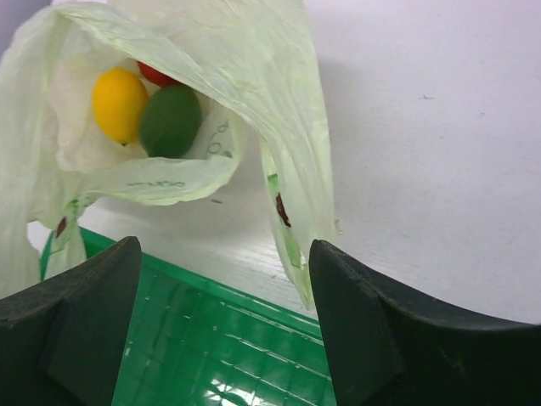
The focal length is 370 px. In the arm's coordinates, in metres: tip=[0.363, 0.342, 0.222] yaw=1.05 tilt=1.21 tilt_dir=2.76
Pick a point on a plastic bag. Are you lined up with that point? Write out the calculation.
Plastic bag: at (229, 44)
Where the gripper would land if it went straight down: (307, 287)
Gap right in the image ≈ -0.009 m
Gap up in the image ≈ 0.128 m
Image right, in the arm's axes = (cos(yaw), sin(yaw)) = (cos(1.05), sin(1.05)) = (0.498, 0.867)
Image up, in the arm's axes = (-sin(yaw), cos(yaw)) = (-0.867, 0.498)
Move = gap right * image right + gap up * image up = -0.009 * (0.498, 0.867) + 0.128 * (-0.867, 0.498) = (-0.115, 0.056) m
Goal = tip + move = (0.363, 0.342) + (-0.115, 0.056) = (0.248, 0.398) m
Distance to move = sqrt((-0.115)^2 + 0.056^2) = 0.128 m
Lined up (within 0.02 m)? 0.128 >= 0.02, so no
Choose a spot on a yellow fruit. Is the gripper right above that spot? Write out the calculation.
Yellow fruit: at (120, 96)
Where the gripper would land if it went straight down: (307, 287)
Gap right in the image ≈ -0.169 m
Gap up in the image ≈ 0.194 m
Image right, in the arm's axes = (cos(yaw), sin(yaw)) = (cos(1.05), sin(1.05)) = (0.498, 0.867)
Image up, in the arm's axes = (-sin(yaw), cos(yaw)) = (-0.867, 0.498)
Move = gap right * image right + gap up * image up = -0.169 * (0.498, 0.867) + 0.194 * (-0.867, 0.498) = (-0.252, -0.050) m
Goal = tip + move = (0.363, 0.342) + (-0.252, -0.050) = (0.111, 0.292) m
Distance to move = sqrt((-0.252)^2 + (-0.050)^2) = 0.257 m
Lined up (within 0.02 m)? 0.257 >= 0.02, so no
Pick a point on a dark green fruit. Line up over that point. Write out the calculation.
Dark green fruit: at (171, 117)
Where the gripper would land if it went straight down: (307, 287)
Gap right in the image ≈ -0.117 m
Gap up in the image ≈ 0.168 m
Image right, in the arm's axes = (cos(yaw), sin(yaw)) = (cos(1.05), sin(1.05)) = (0.498, 0.867)
Image up, in the arm's axes = (-sin(yaw), cos(yaw)) = (-0.867, 0.498)
Move = gap right * image right + gap up * image up = -0.117 * (0.498, 0.867) + 0.168 * (-0.867, 0.498) = (-0.204, -0.018) m
Goal = tip + move = (0.363, 0.342) + (-0.204, -0.018) = (0.159, 0.324) m
Distance to move = sqrt((-0.204)^2 + (-0.018)^2) = 0.205 m
Lined up before moving (within 0.02 m)? 0.205 >= 0.02, so no
